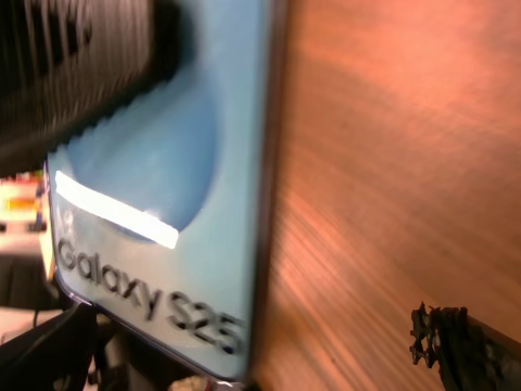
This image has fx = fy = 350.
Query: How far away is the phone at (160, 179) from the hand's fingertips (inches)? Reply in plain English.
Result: The Euclidean distance from the gripper fingertips to the phone at (160, 179) is 1.9 inches.
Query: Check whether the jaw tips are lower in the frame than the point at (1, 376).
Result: No.
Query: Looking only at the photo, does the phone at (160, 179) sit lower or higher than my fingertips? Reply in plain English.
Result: In the photo, the phone at (160, 179) appears higher than the fingertips.
